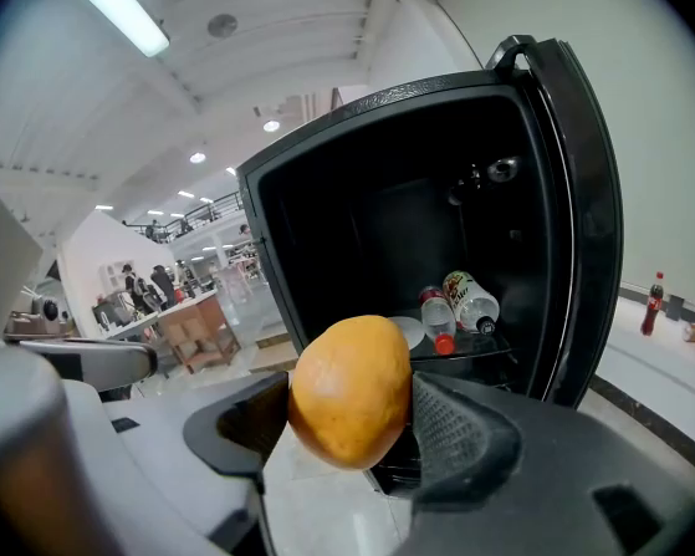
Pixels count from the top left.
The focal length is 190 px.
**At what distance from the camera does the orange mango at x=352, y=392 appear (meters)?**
0.089

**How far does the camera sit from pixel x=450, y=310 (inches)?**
14.0

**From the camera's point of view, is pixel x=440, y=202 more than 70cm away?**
no

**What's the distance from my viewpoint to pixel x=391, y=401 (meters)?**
0.091

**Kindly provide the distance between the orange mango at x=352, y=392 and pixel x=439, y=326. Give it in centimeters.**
32.1

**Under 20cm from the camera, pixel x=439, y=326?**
no

